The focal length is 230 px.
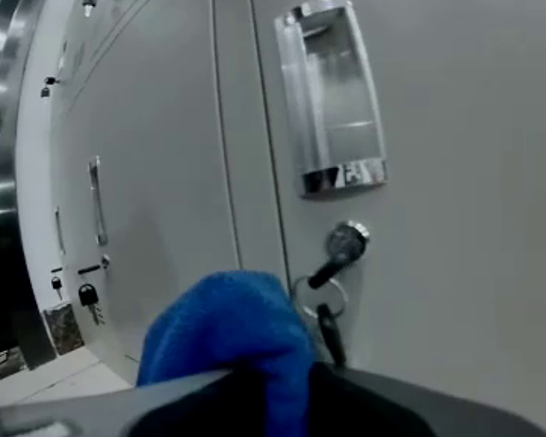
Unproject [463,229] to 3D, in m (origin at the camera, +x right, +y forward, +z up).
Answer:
(0.079, 0.078, -0.002)

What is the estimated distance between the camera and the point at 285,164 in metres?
0.118

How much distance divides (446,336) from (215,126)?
17.3cm

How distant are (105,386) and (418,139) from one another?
0.554 metres

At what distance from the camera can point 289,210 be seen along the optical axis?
11.8 cm

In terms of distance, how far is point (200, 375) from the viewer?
73mm

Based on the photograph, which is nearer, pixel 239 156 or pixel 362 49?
pixel 362 49

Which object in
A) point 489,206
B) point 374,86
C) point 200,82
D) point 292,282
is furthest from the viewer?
point 200,82

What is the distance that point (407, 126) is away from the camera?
0.287 feet

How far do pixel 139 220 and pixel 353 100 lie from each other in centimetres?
19.4

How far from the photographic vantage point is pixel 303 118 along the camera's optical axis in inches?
4.39

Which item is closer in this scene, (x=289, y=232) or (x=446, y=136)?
(x=446, y=136)

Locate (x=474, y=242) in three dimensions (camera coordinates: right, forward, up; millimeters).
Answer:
(84, 75, -8)

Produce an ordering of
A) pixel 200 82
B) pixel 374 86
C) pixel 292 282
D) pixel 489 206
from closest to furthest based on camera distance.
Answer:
pixel 489 206 < pixel 374 86 < pixel 292 282 < pixel 200 82

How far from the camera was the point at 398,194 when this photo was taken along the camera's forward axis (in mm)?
91

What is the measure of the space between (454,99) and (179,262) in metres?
0.195

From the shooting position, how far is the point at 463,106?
74mm

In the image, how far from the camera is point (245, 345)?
0.270 feet

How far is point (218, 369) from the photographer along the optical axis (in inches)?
3.18

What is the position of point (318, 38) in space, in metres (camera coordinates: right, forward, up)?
(0.022, 0.104, 0.094)

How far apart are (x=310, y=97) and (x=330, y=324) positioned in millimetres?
116

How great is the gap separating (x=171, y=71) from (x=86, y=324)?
1.610ft

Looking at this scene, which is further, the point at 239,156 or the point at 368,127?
the point at 239,156
